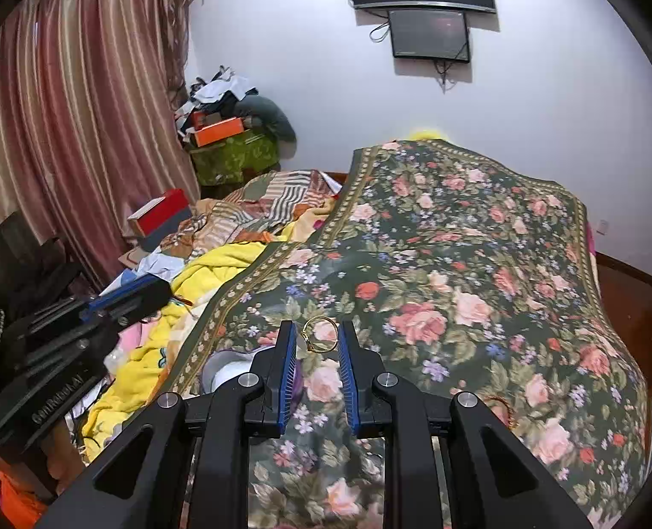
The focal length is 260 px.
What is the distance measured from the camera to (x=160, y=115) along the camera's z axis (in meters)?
1.28

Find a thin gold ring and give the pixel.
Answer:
[320, 335]

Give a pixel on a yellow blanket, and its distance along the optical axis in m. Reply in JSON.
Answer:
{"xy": [219, 265], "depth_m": 0.486}

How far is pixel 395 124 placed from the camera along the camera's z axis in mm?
1304

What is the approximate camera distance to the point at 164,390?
29.3 centimetres

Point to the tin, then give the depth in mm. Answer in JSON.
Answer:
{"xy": [227, 367], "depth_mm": 248}

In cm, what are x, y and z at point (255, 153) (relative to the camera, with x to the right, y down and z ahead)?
(-43.5, -70.0, 151.6)

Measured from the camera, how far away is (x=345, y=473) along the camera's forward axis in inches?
6.99

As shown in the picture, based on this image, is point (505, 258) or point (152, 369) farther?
point (505, 258)

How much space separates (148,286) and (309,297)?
236 mm

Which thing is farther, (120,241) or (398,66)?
(120,241)

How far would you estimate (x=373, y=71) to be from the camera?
113.9cm

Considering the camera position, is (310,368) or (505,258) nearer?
(310,368)

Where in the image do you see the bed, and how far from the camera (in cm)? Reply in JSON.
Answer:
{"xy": [470, 248], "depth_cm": 40.2}

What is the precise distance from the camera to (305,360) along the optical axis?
0.889 feet

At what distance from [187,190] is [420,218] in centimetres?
156.3

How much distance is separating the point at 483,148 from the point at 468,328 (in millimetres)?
1331

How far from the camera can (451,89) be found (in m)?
1.02

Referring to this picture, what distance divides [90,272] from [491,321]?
1875 millimetres

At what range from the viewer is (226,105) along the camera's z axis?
125.2cm

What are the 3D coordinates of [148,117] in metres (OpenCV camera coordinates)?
(-1.135, -0.963, 1.213)
